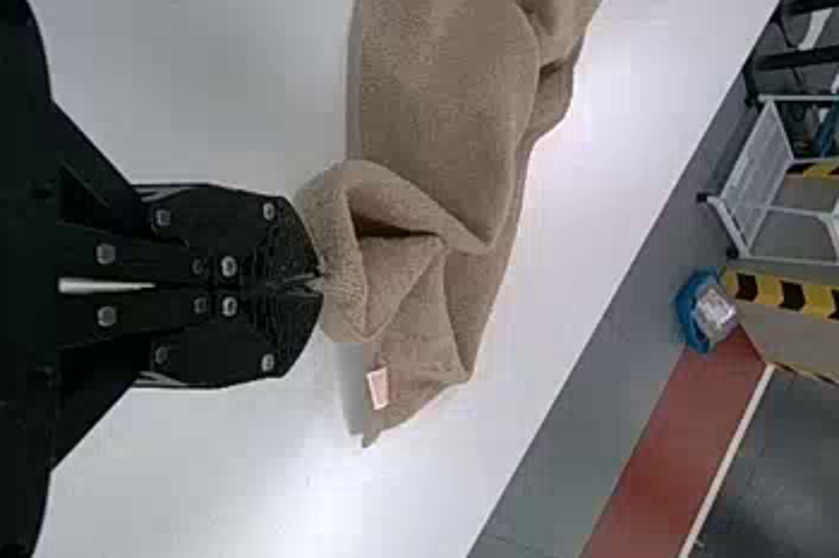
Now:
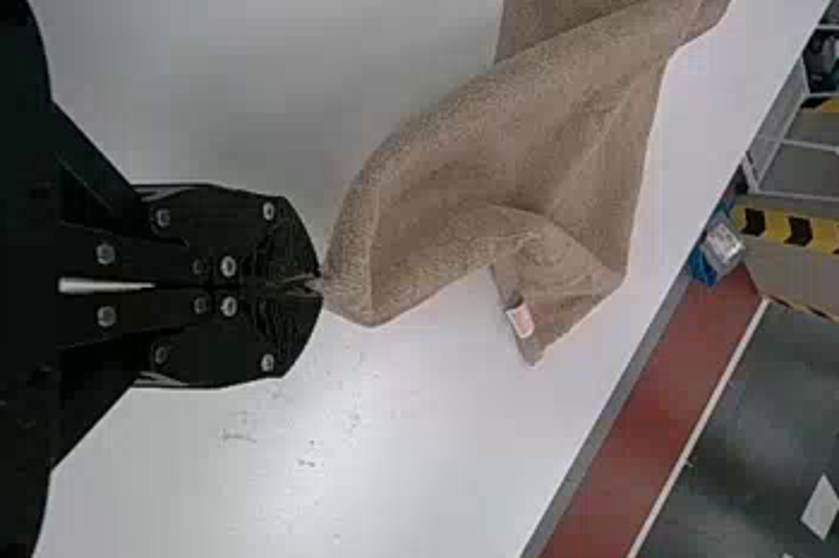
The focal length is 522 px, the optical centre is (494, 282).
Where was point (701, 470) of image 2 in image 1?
[716, 546]
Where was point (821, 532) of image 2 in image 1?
out of view
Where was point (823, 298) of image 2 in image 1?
[826, 364]
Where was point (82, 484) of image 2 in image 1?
out of view
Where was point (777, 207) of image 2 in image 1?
[768, 271]
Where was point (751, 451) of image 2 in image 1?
[770, 528]
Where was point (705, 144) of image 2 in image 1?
[599, 227]
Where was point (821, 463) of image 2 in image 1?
out of view
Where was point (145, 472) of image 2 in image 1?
out of view
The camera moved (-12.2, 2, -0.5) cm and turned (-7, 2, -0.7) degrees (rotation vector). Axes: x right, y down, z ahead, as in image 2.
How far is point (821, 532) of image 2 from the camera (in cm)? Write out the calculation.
Match in image 1: out of view, so can't triangulate
Depth by eye ~ 663.9 cm
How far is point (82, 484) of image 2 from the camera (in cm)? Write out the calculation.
Match in image 1: out of view, so can't triangulate
Depth by eye ~ 24.8 cm
